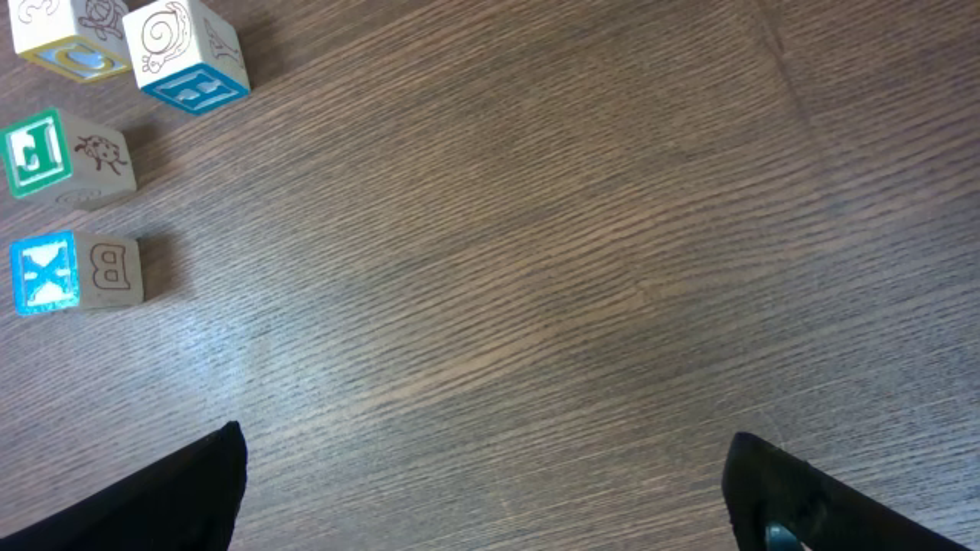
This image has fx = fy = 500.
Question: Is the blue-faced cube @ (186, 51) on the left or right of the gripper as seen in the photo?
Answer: The blue-faced cube @ (186, 51)? left.

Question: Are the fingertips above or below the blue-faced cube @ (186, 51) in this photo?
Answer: The fingertips appear below the blue-faced cube @ (186, 51) in the photo.

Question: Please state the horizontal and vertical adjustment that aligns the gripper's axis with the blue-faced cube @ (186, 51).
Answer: The gripper should go 11.6 cm left and 7.0 cm up.

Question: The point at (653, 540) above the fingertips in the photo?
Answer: No.

